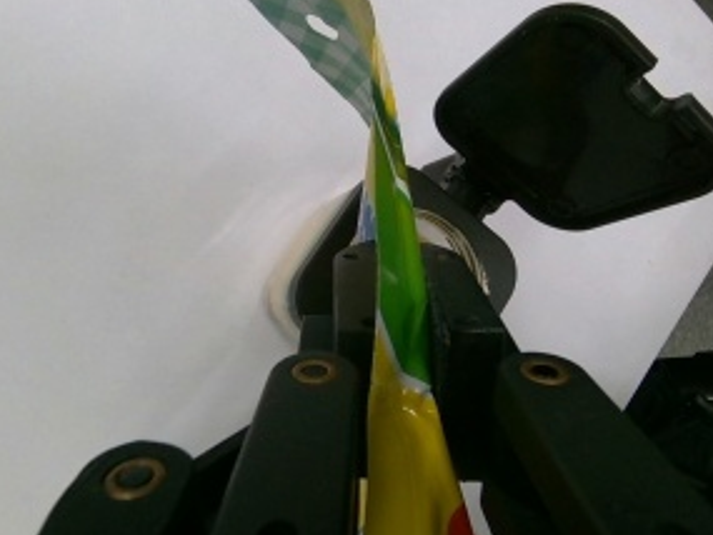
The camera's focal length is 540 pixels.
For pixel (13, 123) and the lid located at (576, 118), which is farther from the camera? Pixel (13, 123).
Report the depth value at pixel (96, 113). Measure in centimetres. About 24 cm.
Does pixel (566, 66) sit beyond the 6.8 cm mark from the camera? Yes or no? Yes.
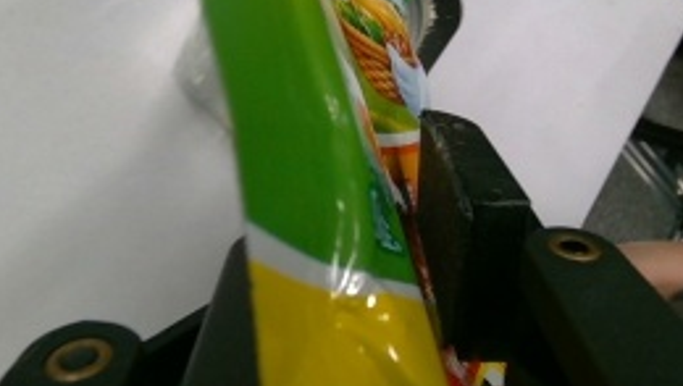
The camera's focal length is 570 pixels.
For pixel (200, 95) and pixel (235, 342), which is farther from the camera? Pixel (200, 95).
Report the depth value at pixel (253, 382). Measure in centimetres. About 6 cm.
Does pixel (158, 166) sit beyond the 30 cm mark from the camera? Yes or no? No.
